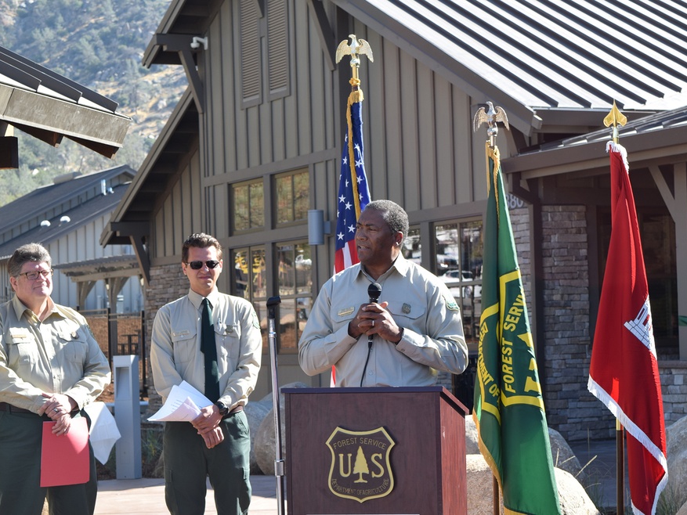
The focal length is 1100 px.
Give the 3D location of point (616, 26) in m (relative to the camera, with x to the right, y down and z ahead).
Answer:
(3.43, -2.91, 13.81)

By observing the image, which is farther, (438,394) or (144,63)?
(144,63)

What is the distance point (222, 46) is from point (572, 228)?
724 centimetres

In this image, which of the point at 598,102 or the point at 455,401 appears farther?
the point at 598,102

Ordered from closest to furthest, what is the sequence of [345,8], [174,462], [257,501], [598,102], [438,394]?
[438,394], [174,462], [257,501], [598,102], [345,8]

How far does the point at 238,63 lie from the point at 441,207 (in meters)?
5.12

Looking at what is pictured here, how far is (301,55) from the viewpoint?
1507 centimetres

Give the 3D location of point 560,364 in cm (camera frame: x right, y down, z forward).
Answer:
(227, 112, 1150)

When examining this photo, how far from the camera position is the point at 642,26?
13.9 meters

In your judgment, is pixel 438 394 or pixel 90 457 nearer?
pixel 438 394

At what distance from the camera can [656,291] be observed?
477 inches

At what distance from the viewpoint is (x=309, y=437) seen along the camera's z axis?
14.2 ft

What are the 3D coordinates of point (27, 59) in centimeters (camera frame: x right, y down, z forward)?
(-189, -118, 660)

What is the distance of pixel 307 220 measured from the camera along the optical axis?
15056mm

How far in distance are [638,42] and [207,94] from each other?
6857 mm

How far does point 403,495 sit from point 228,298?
2.07 meters

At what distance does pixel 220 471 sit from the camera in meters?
5.68

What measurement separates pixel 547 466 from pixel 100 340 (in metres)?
19.9

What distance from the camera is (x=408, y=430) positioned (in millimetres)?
4262

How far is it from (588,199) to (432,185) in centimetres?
199

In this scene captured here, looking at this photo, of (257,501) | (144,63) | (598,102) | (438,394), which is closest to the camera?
(438,394)

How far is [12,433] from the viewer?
564 centimetres

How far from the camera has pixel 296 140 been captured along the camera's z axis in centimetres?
1528
